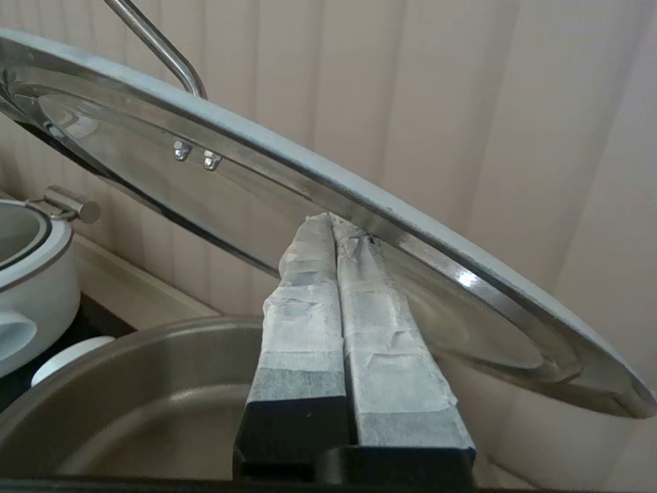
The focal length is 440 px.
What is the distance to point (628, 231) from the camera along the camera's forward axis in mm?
286

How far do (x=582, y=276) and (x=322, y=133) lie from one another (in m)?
0.24

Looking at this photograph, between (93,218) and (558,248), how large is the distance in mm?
585

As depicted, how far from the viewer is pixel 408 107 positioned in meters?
0.35

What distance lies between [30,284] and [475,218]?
46.1 cm

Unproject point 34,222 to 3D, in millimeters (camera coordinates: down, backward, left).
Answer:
(-32, -567, 402)

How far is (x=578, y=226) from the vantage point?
0.30 meters

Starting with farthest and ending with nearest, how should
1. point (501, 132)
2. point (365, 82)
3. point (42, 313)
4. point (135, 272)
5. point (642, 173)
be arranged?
point (135, 272) → point (42, 313) → point (365, 82) → point (501, 132) → point (642, 173)

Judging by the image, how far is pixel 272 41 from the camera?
406 mm

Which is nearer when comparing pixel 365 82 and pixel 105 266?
pixel 365 82

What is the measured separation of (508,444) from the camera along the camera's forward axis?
0.38 m

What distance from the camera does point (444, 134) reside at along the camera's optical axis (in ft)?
1.11

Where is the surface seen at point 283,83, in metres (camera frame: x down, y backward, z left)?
(-0.154, -0.412, 0.043)

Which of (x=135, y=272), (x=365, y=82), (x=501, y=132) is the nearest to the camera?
(x=501, y=132)

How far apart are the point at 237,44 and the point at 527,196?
30.6 cm

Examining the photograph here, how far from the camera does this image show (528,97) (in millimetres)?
298

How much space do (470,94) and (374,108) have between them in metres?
0.08

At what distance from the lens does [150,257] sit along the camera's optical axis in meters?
0.64

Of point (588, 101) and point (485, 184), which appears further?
point (485, 184)

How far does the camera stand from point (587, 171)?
0.29 meters

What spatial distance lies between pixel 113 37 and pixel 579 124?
0.54 metres

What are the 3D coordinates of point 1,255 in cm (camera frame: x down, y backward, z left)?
(1.3, -57.2, 45.5)
